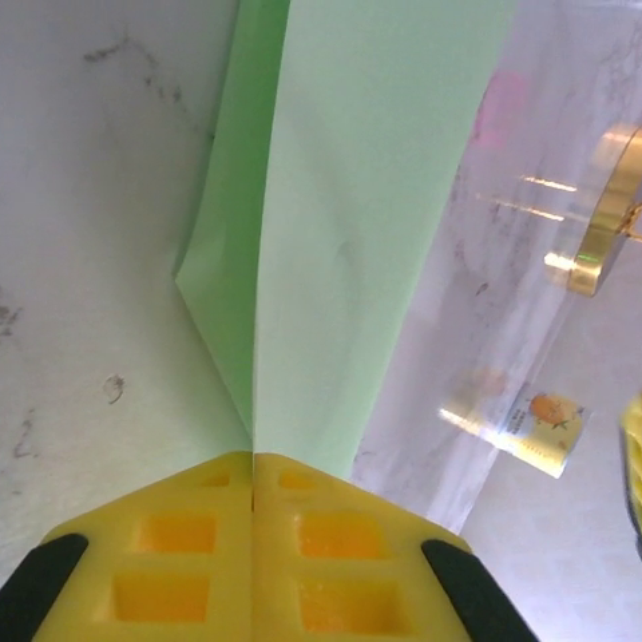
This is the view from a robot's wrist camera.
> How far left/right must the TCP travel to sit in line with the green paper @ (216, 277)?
7mm to the left
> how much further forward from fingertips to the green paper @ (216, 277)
approximately 13mm
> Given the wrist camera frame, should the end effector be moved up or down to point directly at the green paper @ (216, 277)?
up
